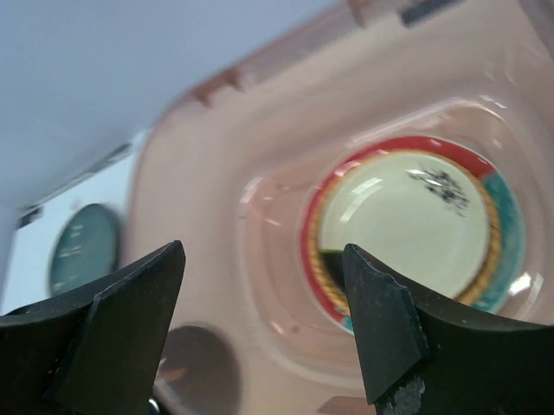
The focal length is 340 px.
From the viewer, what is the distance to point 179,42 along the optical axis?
52.0 centimetres

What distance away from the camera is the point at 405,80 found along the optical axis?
40.4 centimetres

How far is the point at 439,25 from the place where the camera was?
0.40 meters

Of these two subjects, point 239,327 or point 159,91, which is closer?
point 239,327

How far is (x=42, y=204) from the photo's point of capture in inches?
32.65

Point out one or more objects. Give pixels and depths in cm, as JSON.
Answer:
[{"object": "cream plate", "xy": [402, 216], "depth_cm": 33.1}]

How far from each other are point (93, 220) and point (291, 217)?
17.10 inches

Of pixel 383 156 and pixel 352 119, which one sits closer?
pixel 383 156

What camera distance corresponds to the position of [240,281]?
0.45 m

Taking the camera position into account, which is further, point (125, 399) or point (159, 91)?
point (159, 91)

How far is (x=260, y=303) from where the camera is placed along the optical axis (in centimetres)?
42.3

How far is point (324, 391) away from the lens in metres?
0.35

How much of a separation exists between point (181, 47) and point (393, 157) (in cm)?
38.3

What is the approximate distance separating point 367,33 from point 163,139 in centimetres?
39.9

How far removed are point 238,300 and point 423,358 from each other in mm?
388

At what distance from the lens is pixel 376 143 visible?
370 millimetres

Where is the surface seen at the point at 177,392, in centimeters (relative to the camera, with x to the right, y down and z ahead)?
(-13.5, 24.1, 45.2)

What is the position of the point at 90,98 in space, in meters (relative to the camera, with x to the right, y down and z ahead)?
(-0.335, -0.206, 0.602)
